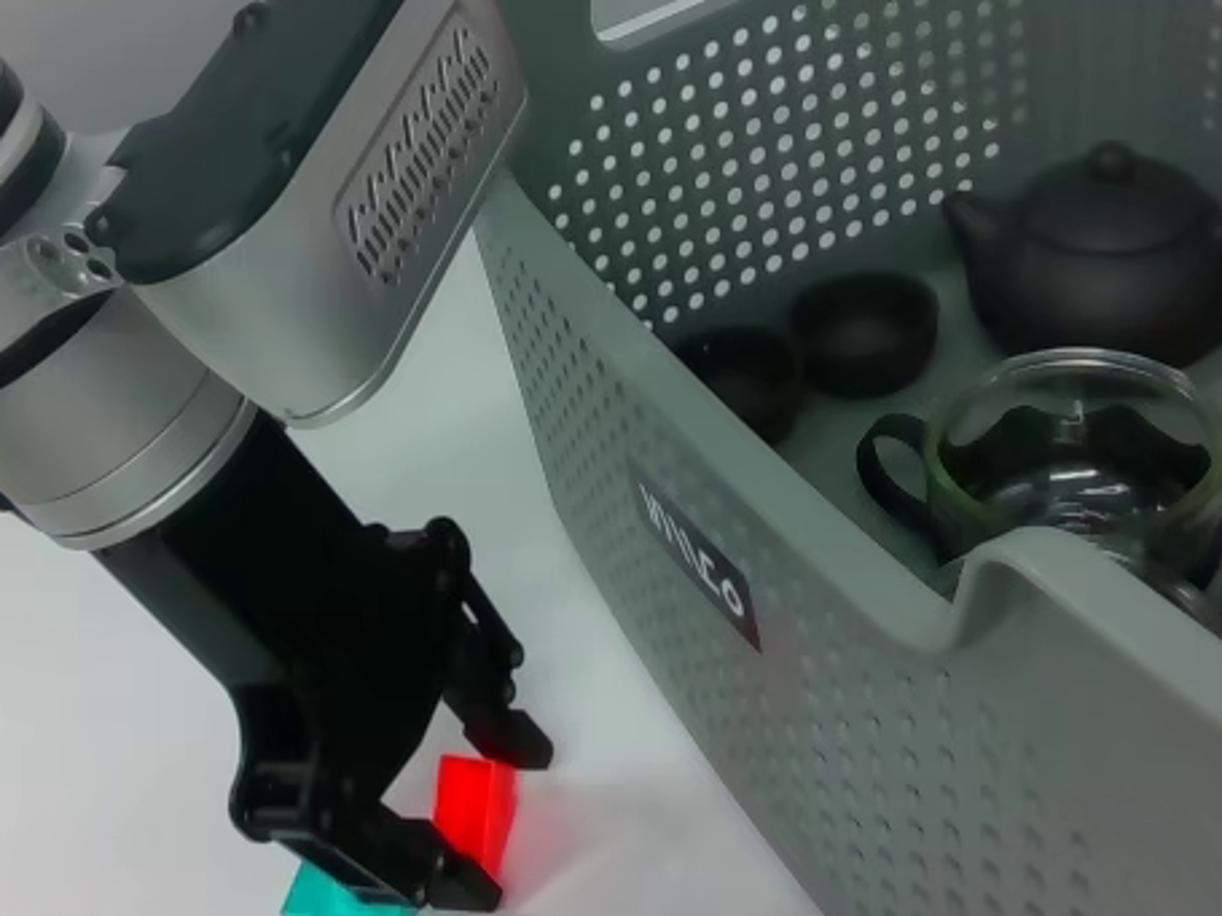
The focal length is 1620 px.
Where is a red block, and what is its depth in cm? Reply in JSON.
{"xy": [474, 788], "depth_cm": 40.8}
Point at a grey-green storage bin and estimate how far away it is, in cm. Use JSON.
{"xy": [1040, 793], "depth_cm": 24.4}
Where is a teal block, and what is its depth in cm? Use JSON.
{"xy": [323, 909], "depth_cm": 40.2}
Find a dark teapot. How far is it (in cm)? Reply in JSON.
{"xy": [1113, 251], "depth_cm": 48.5}
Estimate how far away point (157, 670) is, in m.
0.503
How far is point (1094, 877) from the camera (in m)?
0.242
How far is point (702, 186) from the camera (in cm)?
51.1
